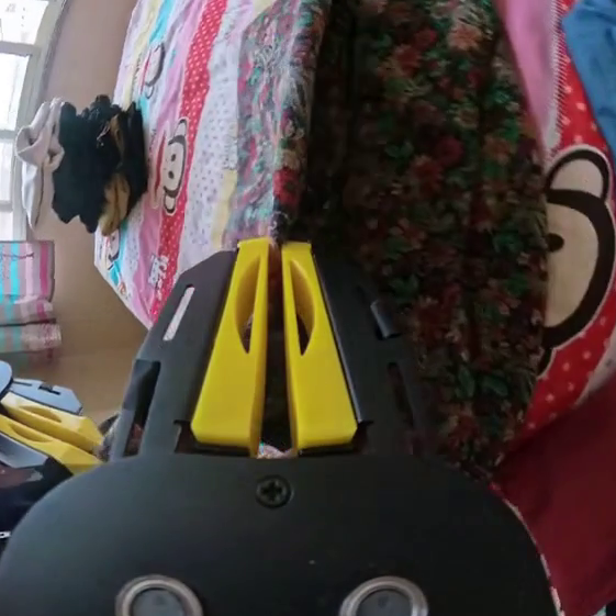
Question: The spot at pixel [113, 124] and the spot at pixel [452, 103]: which one is nearer to the camera?
(A) the spot at pixel [113, 124]
(B) the spot at pixel [452, 103]
Answer: B

Question: From the spot at pixel [91, 111], how far is the spot at pixel [452, 103]?
(A) 133.3 cm
(B) 78.2 cm
(C) 227.2 cm
Answer: B

Question: Can you tell how far the spot at pixel [525, 156] is from the camera?
(A) 17.0 cm
(B) 40.0 cm
(C) 26.1 cm
(D) 61.2 cm
Answer: A

Question: Checking: how far is the spot at pixel [133, 297] from my camera right now?
(A) 30.8 cm
(B) 7.1 cm
(C) 14.8 cm
(D) 64.3 cm
Answer: D

Question: How far does the camera sit from the spot at pixel [284, 523]?
(A) 4.7 cm
(B) 3.0 cm
Answer: A

